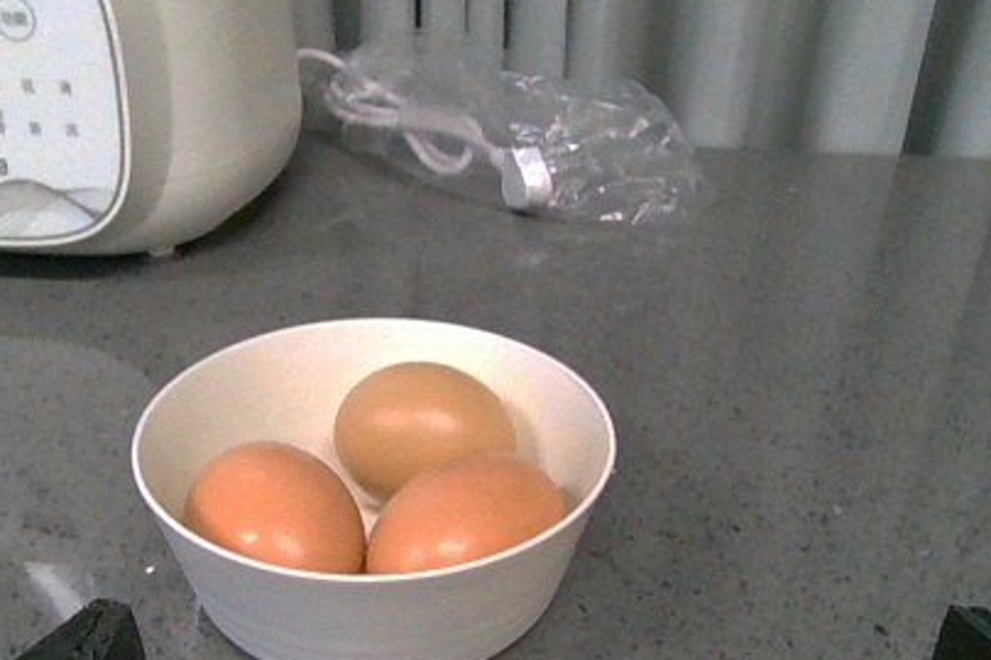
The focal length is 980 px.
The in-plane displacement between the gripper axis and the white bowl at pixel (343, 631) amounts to 0.029 metres to the left and 0.075 metres down.
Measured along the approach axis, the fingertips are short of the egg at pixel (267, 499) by 0.111 metres.
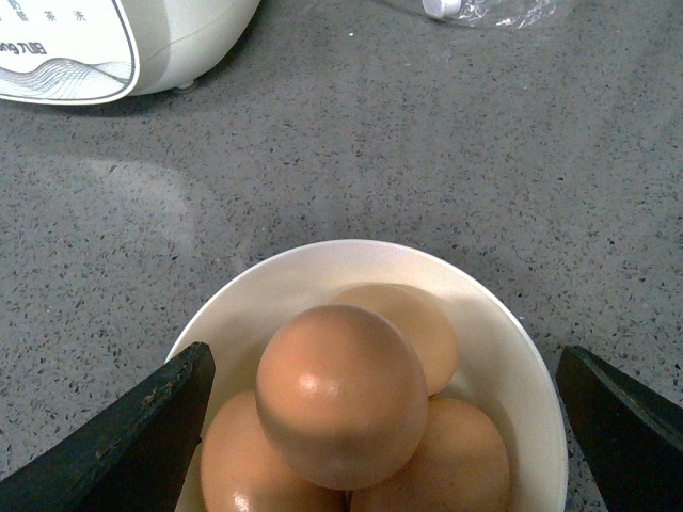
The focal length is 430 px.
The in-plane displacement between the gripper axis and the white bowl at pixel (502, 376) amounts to 0.044 metres to the right and 0.031 metres down.
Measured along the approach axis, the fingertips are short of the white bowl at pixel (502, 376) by 0.025 metres.
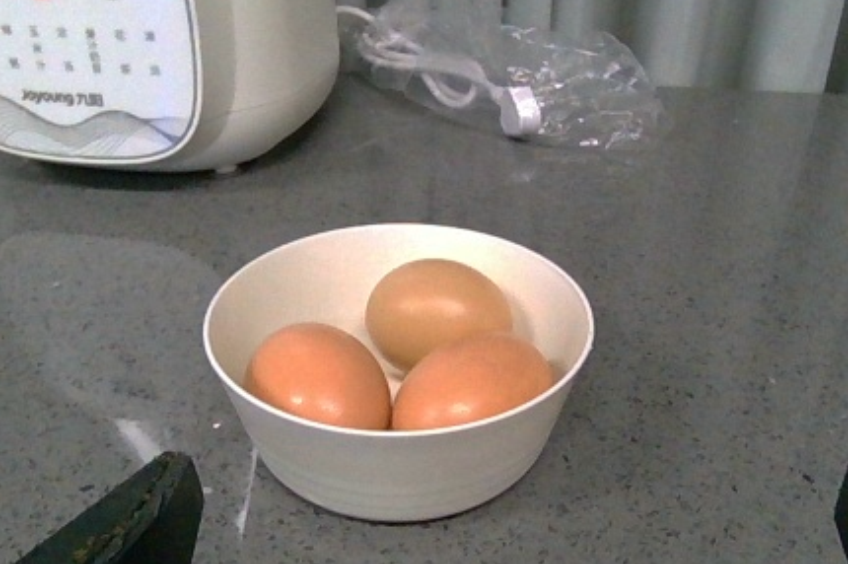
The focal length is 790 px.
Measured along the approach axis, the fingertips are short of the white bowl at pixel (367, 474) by 0.081 metres.
